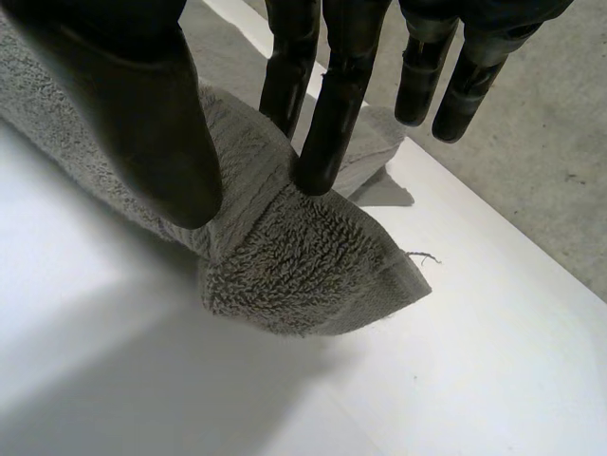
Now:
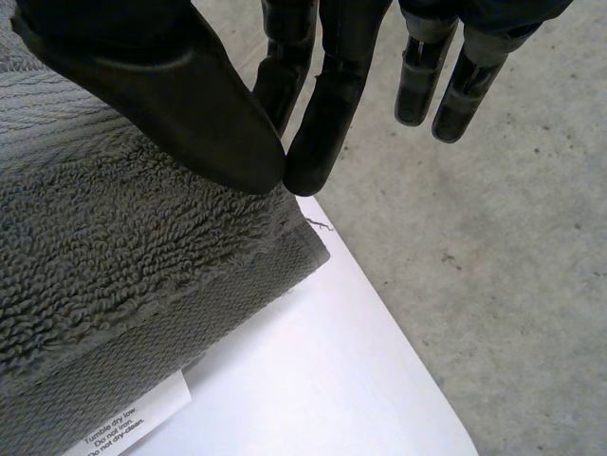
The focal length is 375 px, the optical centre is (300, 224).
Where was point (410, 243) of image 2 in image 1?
[530, 173]
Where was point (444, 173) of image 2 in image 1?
[549, 105]
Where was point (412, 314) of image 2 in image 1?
[547, 232]
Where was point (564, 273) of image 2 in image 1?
out of view
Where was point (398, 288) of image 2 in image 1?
[529, 213]
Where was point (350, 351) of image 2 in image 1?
[508, 269]
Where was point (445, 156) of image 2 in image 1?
[546, 91]
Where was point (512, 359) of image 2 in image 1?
out of view
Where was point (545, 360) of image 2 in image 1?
out of view
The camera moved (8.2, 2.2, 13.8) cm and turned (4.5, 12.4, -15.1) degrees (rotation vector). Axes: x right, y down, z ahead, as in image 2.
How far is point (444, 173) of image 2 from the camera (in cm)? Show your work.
Match in image 1: (549, 105)
Lens distortion: small
Without the rotation = (549, 105) rotated by (-4.5, -12.4, 15.1) degrees = (459, 198)
Shift in y = 198 - 173 = 25 px
Pixels from centre = 198 - 224 = -26 px
Depth = (focal length * move down - pixels from centre * move ahead) / shift = (375 * 2.2 - (-26) * 13.8) / 25 = (825 - (-358.8)) / 25 = 1183.8 / 25 = 47.4 cm
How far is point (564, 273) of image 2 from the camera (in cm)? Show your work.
Match in image 1: out of view, so can't triangulate
Depth by eye: about 43.7 cm
